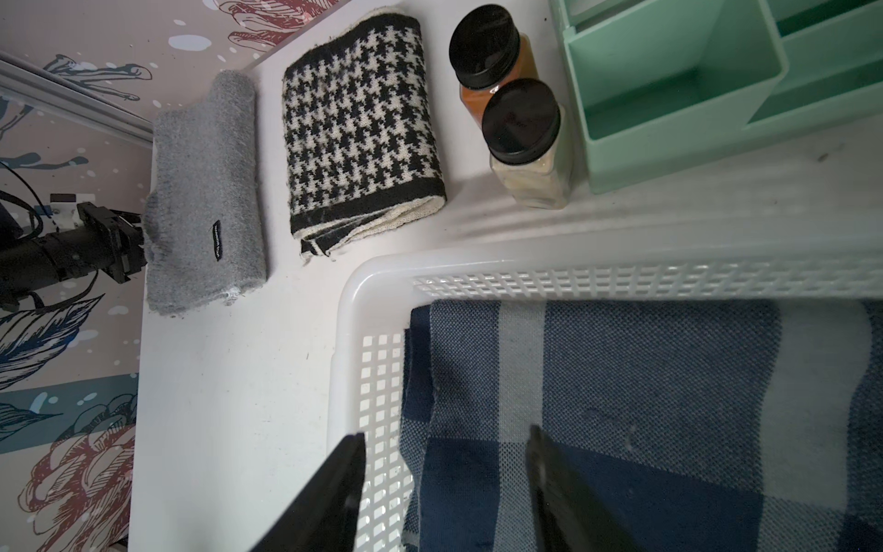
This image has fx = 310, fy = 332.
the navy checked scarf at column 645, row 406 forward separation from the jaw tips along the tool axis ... 7.2 cm
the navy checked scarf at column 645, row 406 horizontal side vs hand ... Right
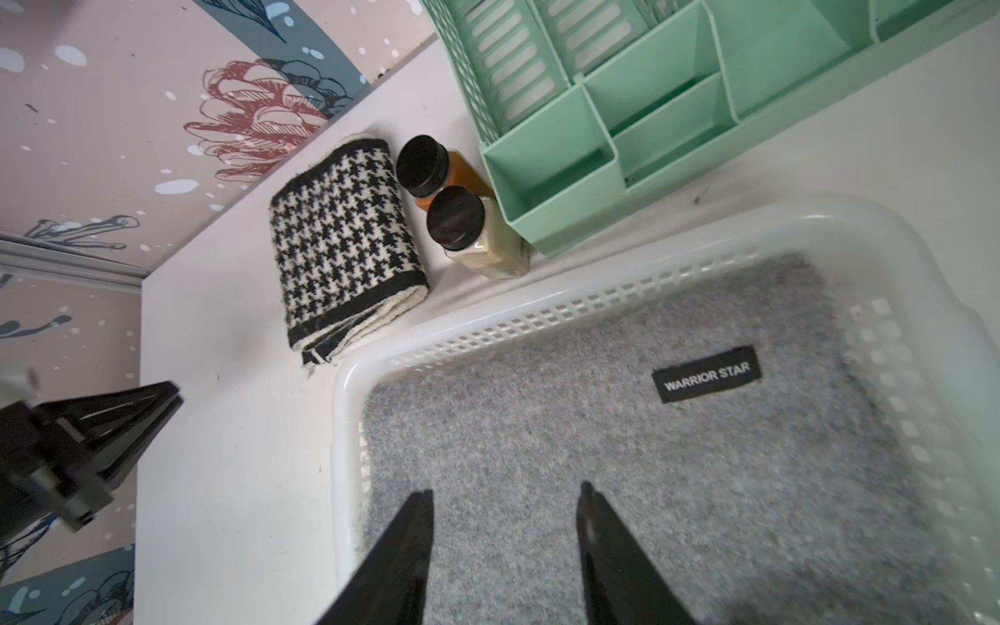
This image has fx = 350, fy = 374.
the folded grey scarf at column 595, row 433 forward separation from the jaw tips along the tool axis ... 9.5 cm
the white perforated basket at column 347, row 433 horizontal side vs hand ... Left
